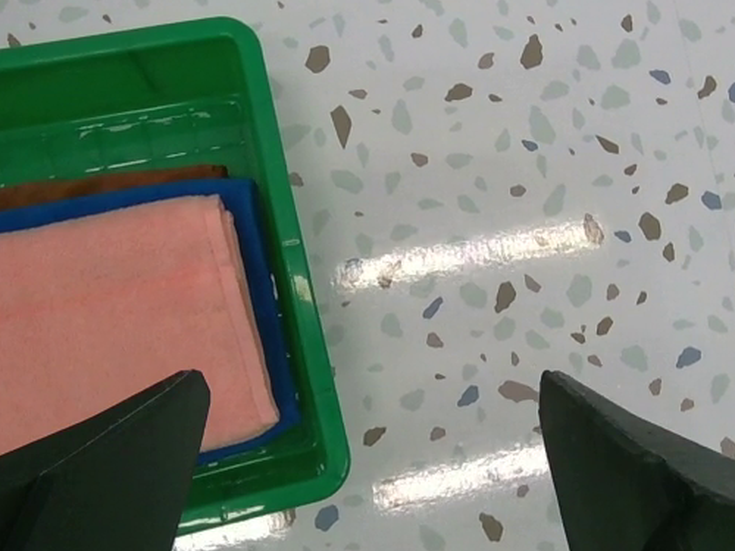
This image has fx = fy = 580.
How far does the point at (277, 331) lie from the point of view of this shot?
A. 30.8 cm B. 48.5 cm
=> A
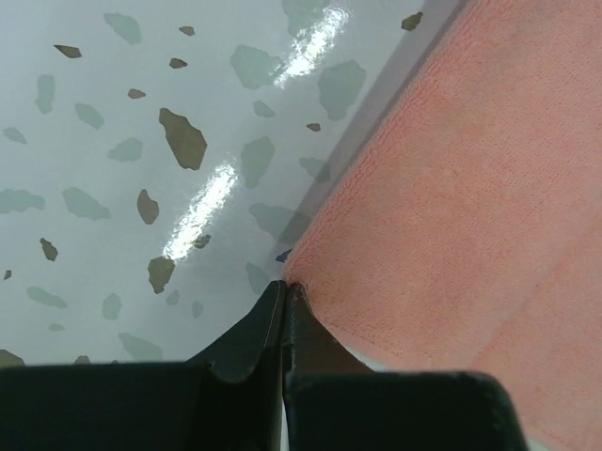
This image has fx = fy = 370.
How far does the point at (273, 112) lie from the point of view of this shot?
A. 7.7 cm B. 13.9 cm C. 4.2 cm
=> B
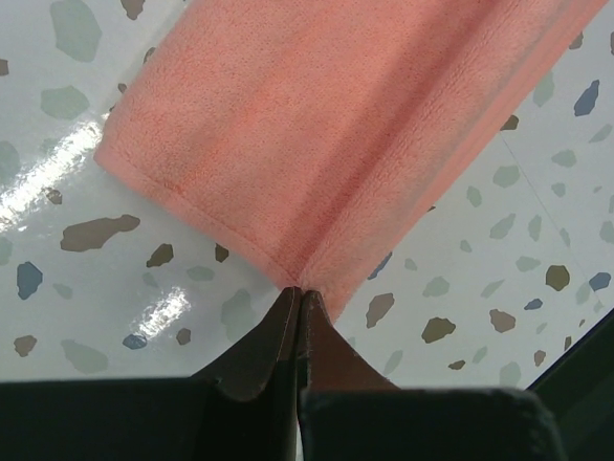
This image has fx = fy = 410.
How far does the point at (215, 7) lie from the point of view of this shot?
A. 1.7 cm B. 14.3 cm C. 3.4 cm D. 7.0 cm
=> B
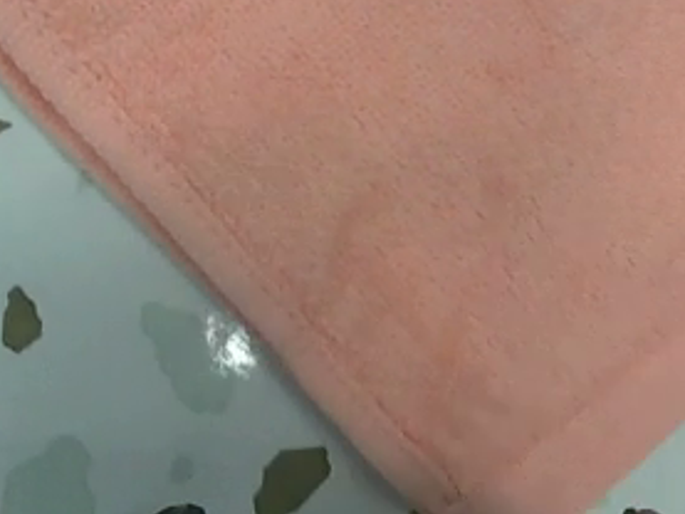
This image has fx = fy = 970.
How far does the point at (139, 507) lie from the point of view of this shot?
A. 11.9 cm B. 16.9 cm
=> B
